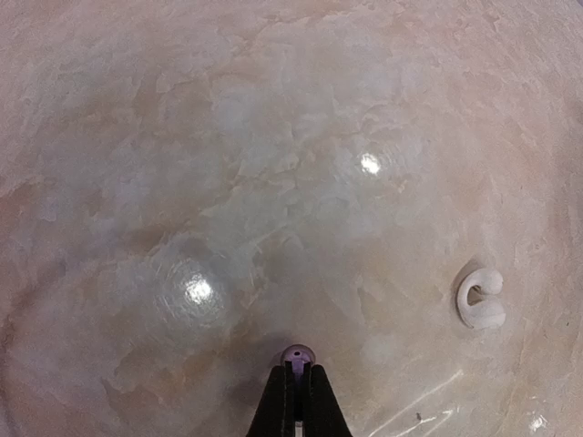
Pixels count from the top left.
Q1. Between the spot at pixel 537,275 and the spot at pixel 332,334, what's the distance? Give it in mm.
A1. 119 mm.

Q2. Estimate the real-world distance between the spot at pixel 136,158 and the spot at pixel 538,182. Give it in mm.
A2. 214 mm.

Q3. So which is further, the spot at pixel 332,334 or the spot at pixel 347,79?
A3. The spot at pixel 347,79.

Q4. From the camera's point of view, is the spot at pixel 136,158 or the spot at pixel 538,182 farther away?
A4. The spot at pixel 538,182.

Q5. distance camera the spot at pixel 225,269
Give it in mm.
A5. 119 mm.

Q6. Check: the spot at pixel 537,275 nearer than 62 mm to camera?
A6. No.

